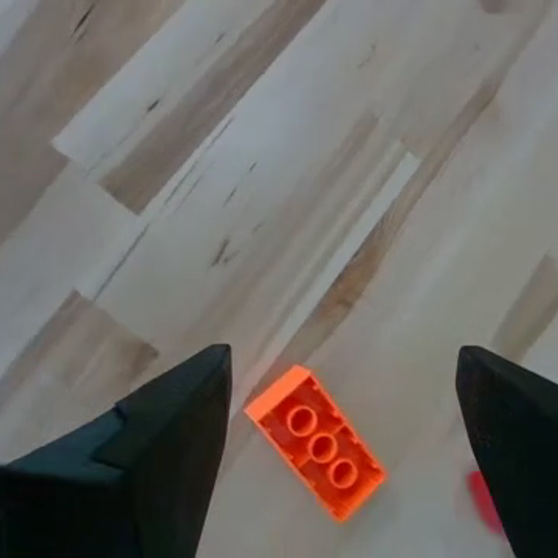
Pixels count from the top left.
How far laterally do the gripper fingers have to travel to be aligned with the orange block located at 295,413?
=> 1.5cm left
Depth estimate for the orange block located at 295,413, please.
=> 21.8cm
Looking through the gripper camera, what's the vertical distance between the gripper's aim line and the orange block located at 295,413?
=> 7.2cm down
